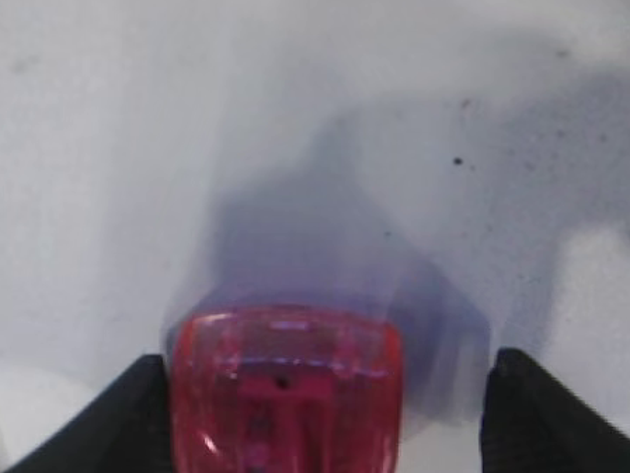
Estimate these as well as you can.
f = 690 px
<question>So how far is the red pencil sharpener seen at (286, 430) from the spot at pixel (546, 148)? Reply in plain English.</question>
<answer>roughly 6.1 centimetres</answer>
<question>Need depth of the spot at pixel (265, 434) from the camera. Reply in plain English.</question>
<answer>It's 11.0 centimetres away.</answer>
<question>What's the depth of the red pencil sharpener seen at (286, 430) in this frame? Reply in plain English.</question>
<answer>Roughly 11.0 centimetres.</answer>
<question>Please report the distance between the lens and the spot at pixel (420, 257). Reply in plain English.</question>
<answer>Roughly 11.6 centimetres from the viewpoint.</answer>
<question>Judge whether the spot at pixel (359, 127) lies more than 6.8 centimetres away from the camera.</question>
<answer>yep</answer>
